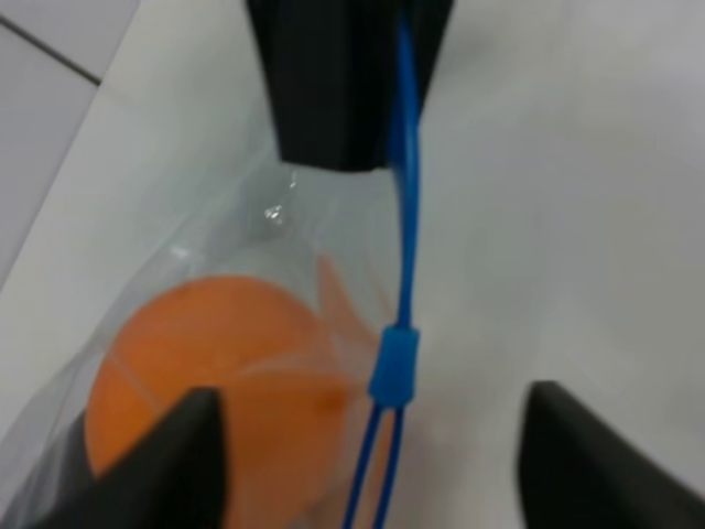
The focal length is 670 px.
Prompt: If I'm looking through this camera, how far away is the surface at [448, 235]?
Response: 10.7 inches

Prompt: How far does the camera sit from the surface at [615, 186]?
Response: 9.3 inches

Prompt: How distant is the surface at [448, 235] from the surface at [615, 186]?
Response: 2.6 inches

